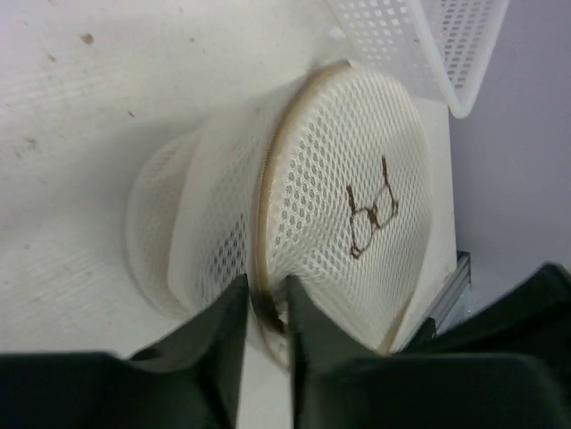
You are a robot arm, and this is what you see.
Operator: Depth-wise, how much farther is the spot at pixel (57, 91) than the spot at pixel (431, 374) (millimetres)?
Robot: 162 mm
Operator: Depth to the spot at pixel (89, 266), please. Use millimetres.
Robot: 218 mm
Operator: Checking: how far is the spot at pixel (183, 349) from my camera right now (millimetres)?
Robot: 70 mm
Operator: Depth of the spot at pixel (281, 386) from the viewer (millimetres)?
Robot: 367 mm
Operator: The spot at pixel (232, 384) is how far from the camera (millimetres)?
Robot: 79 mm
